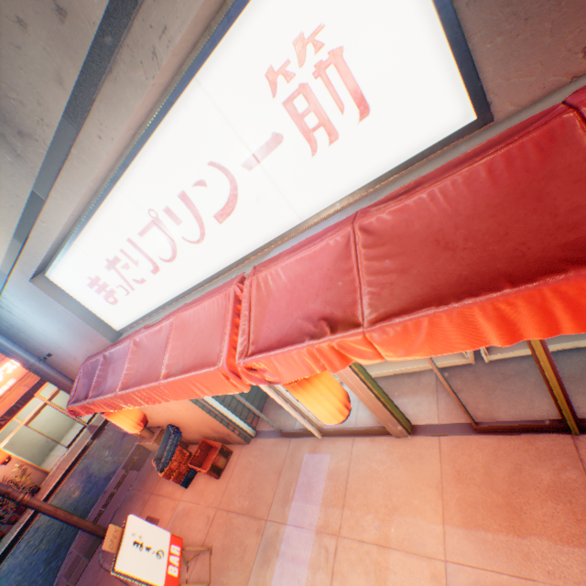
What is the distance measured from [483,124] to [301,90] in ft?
4.07

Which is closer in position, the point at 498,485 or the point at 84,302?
the point at 498,485

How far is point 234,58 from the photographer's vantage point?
81.7 inches

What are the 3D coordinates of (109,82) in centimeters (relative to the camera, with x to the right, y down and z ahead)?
(-139, -160, 222)

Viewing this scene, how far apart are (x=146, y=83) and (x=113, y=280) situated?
3.11 metres

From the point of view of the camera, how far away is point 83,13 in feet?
6.45

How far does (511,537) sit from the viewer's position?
320 cm

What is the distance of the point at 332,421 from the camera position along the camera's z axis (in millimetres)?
3199

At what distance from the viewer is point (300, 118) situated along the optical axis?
2205 mm

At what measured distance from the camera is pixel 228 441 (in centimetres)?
727

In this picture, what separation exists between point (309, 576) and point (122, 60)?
6.20 meters

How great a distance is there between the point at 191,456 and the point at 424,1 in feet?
28.4

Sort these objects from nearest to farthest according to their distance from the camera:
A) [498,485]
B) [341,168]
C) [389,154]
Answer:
[389,154], [341,168], [498,485]

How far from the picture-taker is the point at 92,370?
571cm

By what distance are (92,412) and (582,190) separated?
6787 mm

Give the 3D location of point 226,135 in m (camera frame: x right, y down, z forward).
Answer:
(-0.56, -1.32, 2.45)

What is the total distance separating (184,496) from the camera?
22.9 feet

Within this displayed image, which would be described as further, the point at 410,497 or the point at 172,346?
the point at 410,497

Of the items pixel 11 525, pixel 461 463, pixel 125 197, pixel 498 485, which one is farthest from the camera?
pixel 11 525

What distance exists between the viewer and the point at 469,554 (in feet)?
10.9

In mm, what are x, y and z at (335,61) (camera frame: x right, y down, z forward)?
(279, -1516, 1921)

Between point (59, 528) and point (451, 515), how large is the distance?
1312 centimetres

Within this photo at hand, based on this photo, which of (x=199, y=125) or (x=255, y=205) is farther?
(x=255, y=205)
